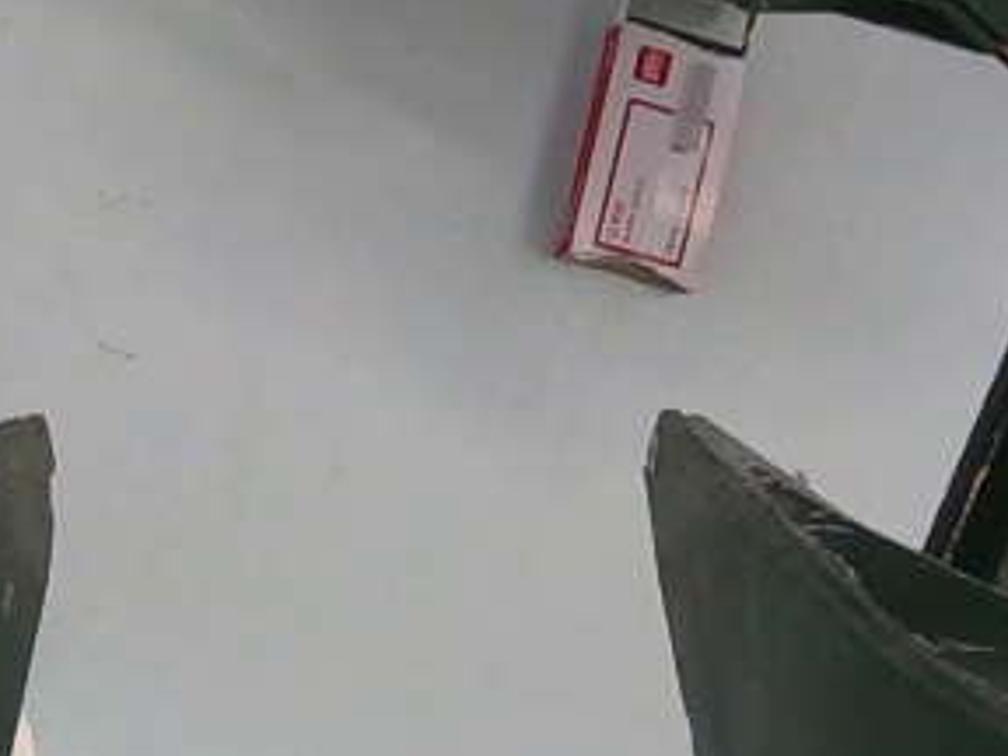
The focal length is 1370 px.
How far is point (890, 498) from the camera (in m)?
0.404
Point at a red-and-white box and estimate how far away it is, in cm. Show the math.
Pixel: (673, 64)
Edges: (604, 45), (743, 77)
Span in the image = √((743 − 604)² + (77 − 45)²) = 143 px
Actual span ≈ 4.2 cm
Depth = focal length × actual span / span in the image = 1370 × 4.2 / 143 = 40.2 cm
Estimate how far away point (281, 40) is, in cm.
37.2
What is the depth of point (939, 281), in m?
0.410
